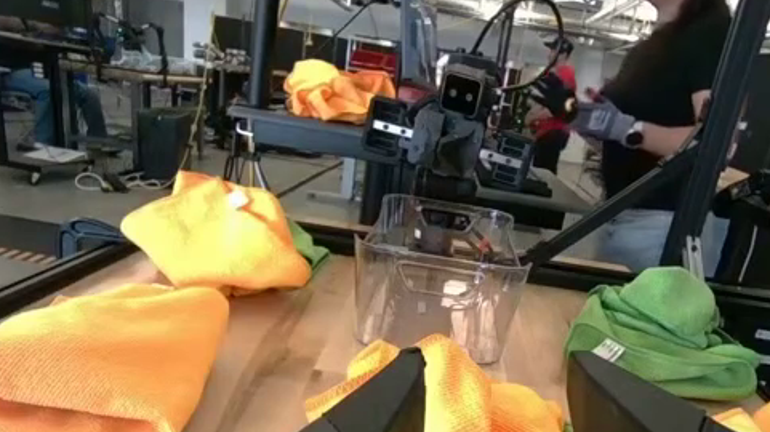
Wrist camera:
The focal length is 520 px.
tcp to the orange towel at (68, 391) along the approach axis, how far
~15.4 cm.
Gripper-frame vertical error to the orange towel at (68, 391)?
Down by 10.2 cm.
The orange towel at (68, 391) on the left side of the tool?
Yes.
